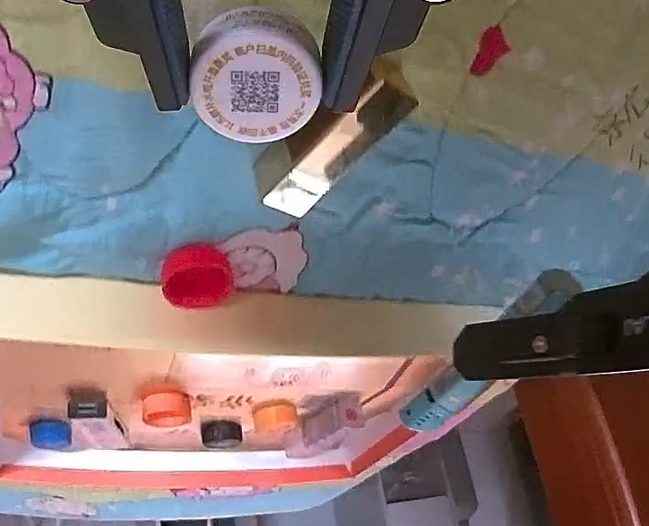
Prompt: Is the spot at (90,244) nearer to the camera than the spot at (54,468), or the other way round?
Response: the spot at (90,244)

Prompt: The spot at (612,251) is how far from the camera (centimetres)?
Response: 30.3 cm

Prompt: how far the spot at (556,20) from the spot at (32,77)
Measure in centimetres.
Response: 17.3 cm

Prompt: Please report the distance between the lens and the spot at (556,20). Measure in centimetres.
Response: 17.0 cm

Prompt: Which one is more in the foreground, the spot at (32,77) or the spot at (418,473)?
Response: the spot at (32,77)

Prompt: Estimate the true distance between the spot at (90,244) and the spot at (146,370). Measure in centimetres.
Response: 11.0 cm

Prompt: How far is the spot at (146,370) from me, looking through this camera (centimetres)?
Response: 29.4 cm

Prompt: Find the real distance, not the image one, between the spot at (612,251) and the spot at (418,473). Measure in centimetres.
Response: 202.6 cm

